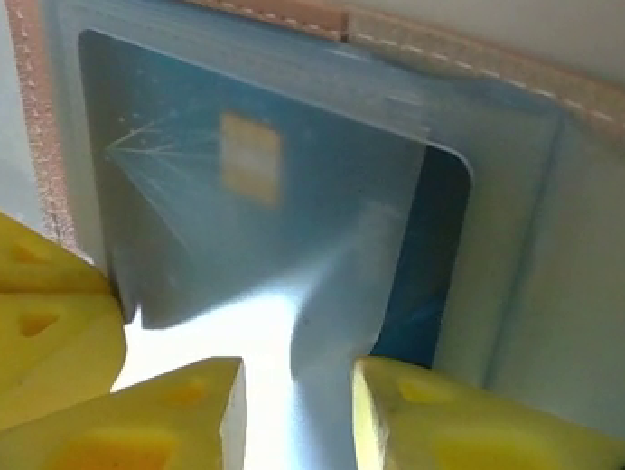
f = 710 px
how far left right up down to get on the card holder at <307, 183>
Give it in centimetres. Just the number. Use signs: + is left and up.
[0.0, 2.9]
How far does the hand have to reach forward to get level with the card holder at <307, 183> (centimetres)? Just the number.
0.5
